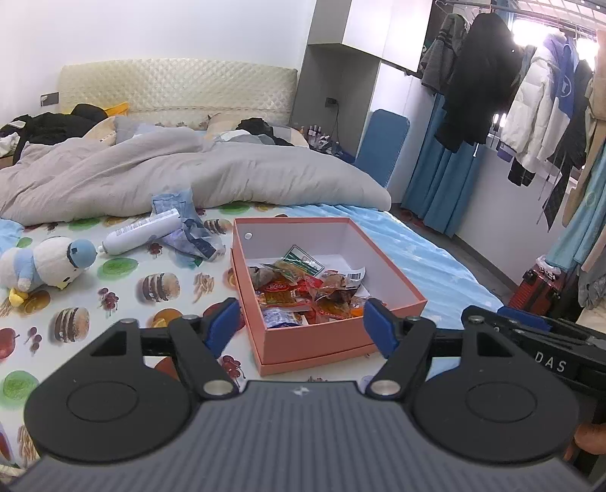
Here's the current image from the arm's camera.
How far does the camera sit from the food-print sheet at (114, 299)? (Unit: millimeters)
487mm
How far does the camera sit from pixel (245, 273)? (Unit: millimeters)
498mm
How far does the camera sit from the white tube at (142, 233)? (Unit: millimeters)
625mm
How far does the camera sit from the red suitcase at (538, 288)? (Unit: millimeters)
1213mm
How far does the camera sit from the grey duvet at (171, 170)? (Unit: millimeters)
818mm
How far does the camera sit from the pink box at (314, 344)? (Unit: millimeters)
423mm
